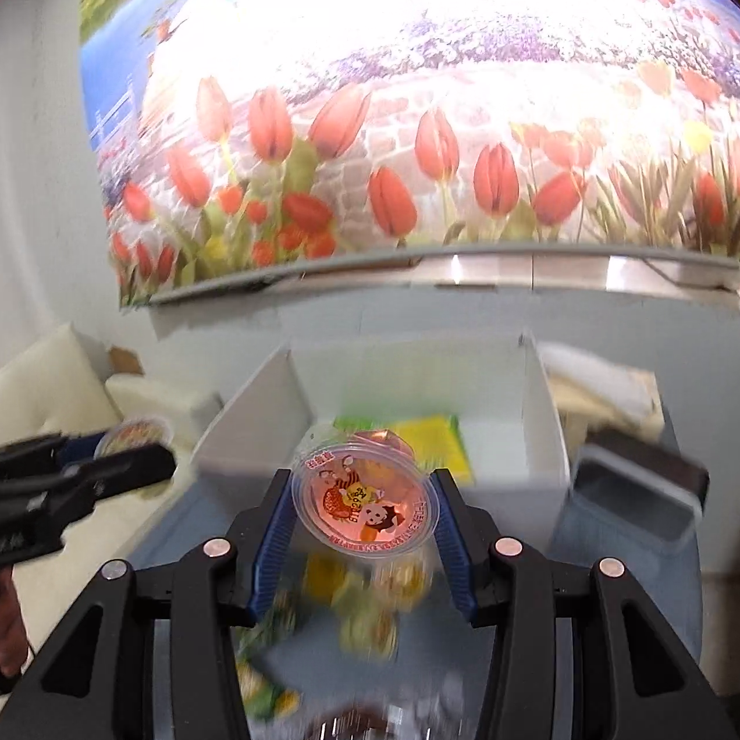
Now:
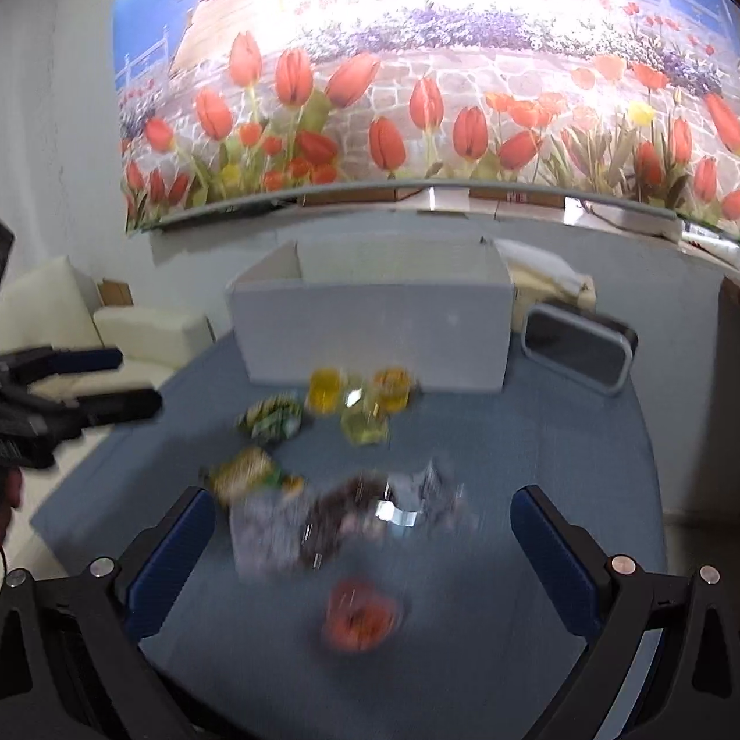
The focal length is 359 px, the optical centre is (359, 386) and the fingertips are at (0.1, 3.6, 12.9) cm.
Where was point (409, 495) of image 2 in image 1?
[411, 732]
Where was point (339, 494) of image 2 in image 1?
[335, 721]
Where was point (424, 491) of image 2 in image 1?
[429, 727]
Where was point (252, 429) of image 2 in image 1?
[240, 642]
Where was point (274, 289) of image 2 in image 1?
[249, 471]
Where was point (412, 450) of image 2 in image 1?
[423, 664]
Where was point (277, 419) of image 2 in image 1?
[267, 626]
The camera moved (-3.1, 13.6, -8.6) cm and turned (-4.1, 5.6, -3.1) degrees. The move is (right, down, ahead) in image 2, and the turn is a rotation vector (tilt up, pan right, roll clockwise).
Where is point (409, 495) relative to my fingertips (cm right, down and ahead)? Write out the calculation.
In image 1: (411, 732)
Lens distortion: too large to triangulate
Estimated depth ≈ 25.3 cm
Right of the camera ≈ 3.7 cm
Down from the camera ≈ 8.0 cm
From the fingertips = (right, down, depth) − fingertips = (3.7, 8.0, 25.3) − (0.1, 3.6, 12.9) = (3.6, 4.4, 12.4) cm
Is that point where the fingertips would close? no
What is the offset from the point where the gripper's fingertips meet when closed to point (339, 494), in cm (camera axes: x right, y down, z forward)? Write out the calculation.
In image 1: (335, 721)
Lens distortion: too large to triangulate
Estimated depth ≈ 26.3 cm
Right of the camera ≈ -1.5 cm
Down from the camera ≈ 8.1 cm
From the fingertips = (right, down, depth) − fingertips = (-1.5, 8.1, 26.3) − (0.1, 3.6, 12.9) = (-1.6, 4.5, 13.4) cm
Is that point where the fingertips would close? no
